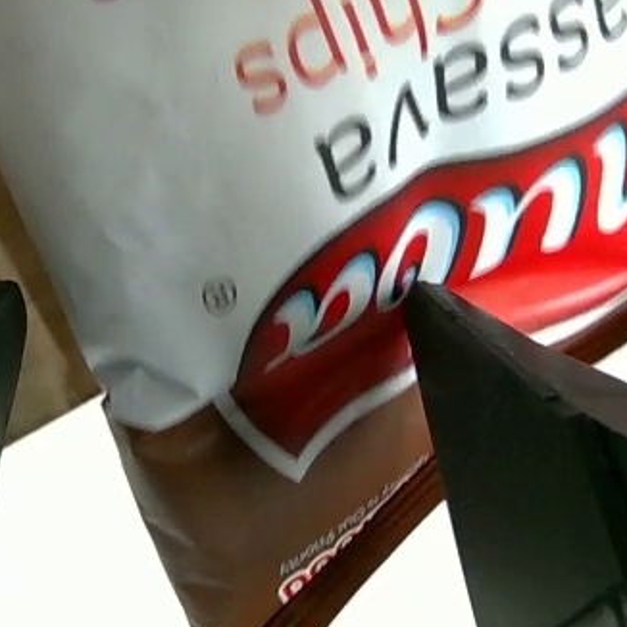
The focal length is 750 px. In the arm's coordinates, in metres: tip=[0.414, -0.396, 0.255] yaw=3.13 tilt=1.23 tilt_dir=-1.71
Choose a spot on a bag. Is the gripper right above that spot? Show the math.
Bag: at (302, 22)
Going straight down, the gripper lands at: (229, 310)
Gap right in the picture: about -0.005 m, ignoring height (the point only appears right of the landing spot because of the viewpoint)
Gap up in the picture: about 0.034 m
Picture right, in the arm's axes = (cos(yaw), sin(yaw)) = (cos(3.13), sin(3.13)) = (-1.000, 0.012)
Picture up, in the arm's axes = (-sin(yaw), cos(yaw)) = (-0.012, -1.000)
Move = gap right * picture right + gap up * picture up = -0.005 * (-1.000, 0.012) + 0.034 * (-0.012, -1.000) = (0.005, -0.034) m
Goal = tip + move = (0.414, -0.396) + (0.005, -0.034) = (0.419, -0.430) m
Length of the move = sqrt(0.005^2 + (-0.034)^2) = 0.034 m
Lined up (within 0.02 m)? 0.034 >= 0.02, so no
